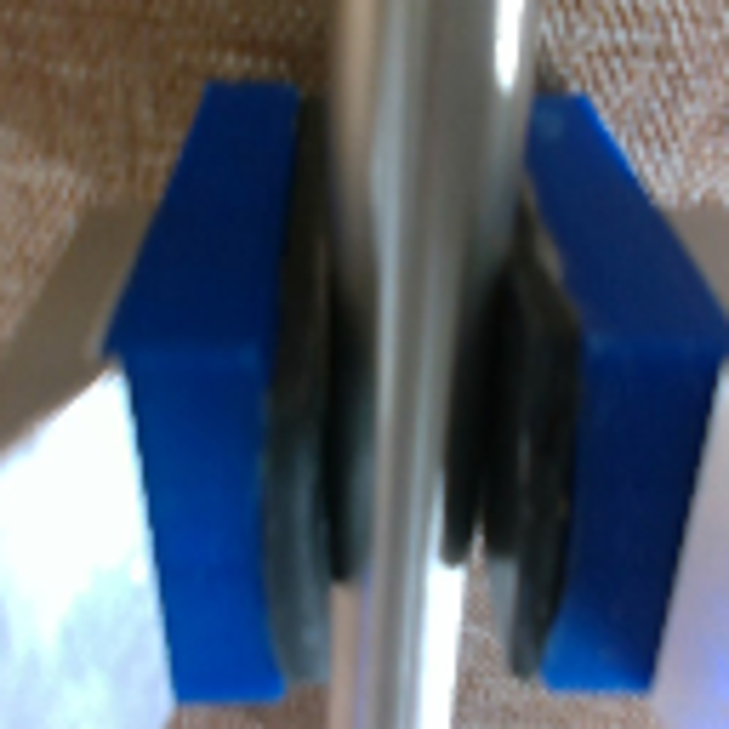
(1) What's the range from the camera to the point at (x=105, y=42) (m)? Leave out the unit.
Solution: 0.151
